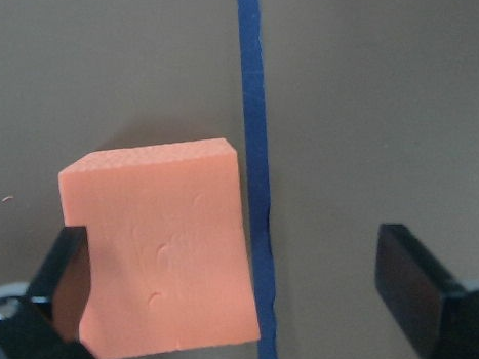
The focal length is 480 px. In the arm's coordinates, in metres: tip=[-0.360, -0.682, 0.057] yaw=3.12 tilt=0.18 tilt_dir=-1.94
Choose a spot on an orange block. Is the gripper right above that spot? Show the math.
Orange block: pixel (158, 208)
Spot straight below the gripper: (231, 238)
Offset right in the image ≈ -0.023 m
Offset up in the image ≈ 0.012 m
Image right, in the arm's axes = (cos(yaw), sin(yaw)) = (cos(3.12), sin(3.12)) = (-1.000, 0.022)
Image up, in the arm's axes = (-sin(yaw), cos(yaw)) = (-0.022, -1.000)
Move = offset right · image right + offset up · image up = -0.023 · (-1.000, 0.022) + 0.012 · (-0.022, -1.000) = (0.023, -0.013) m
Target = tip + move = (-0.360, -0.682) + (0.023, -0.013) = (-0.337, -0.695) m
Distance to move = √(0.023² + (-0.013)²) = 0.026 m
Lined up (within 0.02 m)? 0.026 ≥ 0.02, so no
